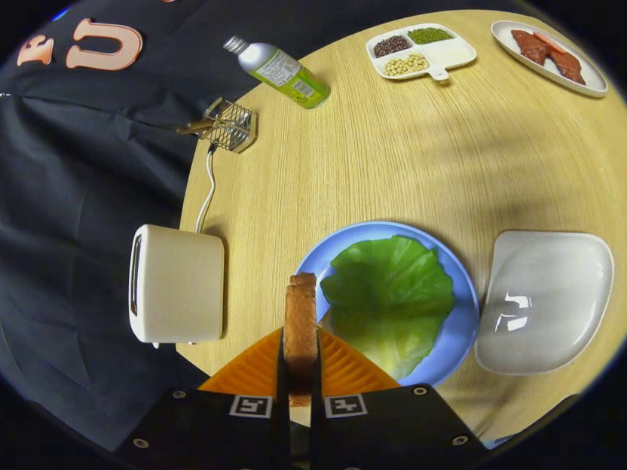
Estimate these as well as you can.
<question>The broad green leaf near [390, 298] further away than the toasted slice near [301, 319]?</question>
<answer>yes</answer>
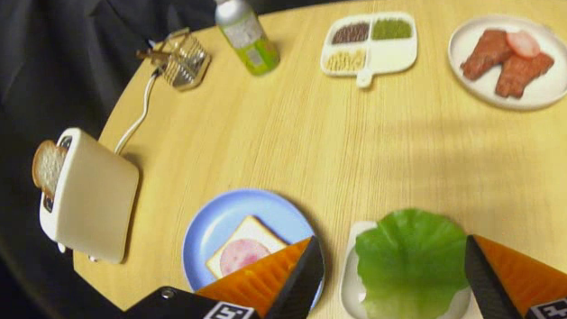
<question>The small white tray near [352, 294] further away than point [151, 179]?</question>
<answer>no</answer>
